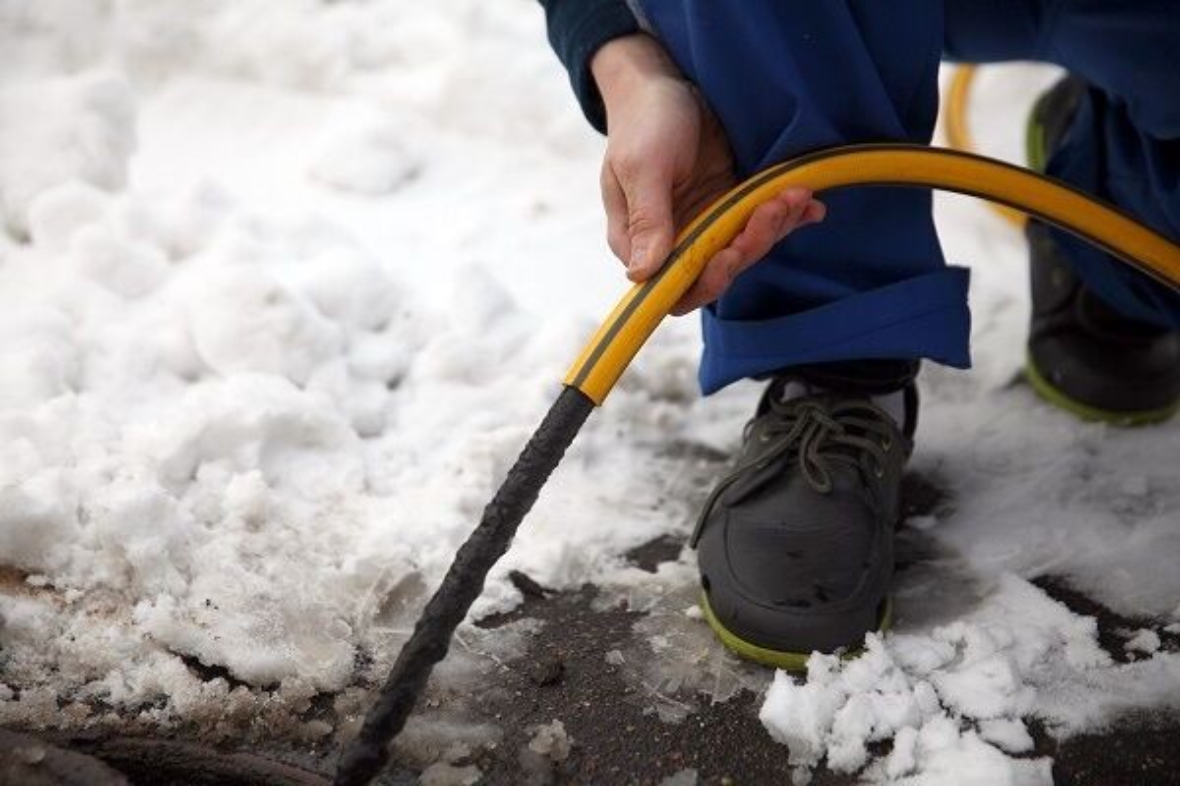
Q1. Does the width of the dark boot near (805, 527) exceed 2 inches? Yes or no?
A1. yes

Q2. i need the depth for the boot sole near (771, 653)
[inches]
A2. 39.6

